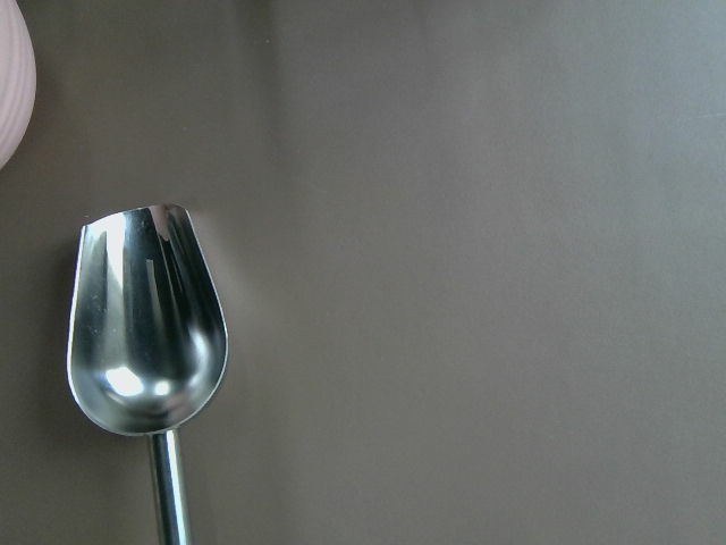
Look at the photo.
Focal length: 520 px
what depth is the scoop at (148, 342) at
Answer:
About 32.6 centimeters
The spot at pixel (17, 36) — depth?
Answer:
About 28.3 centimeters
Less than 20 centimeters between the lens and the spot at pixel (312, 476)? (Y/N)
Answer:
N
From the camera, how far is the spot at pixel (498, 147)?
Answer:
About 36.3 centimeters
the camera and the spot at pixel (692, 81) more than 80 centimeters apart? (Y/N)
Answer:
N
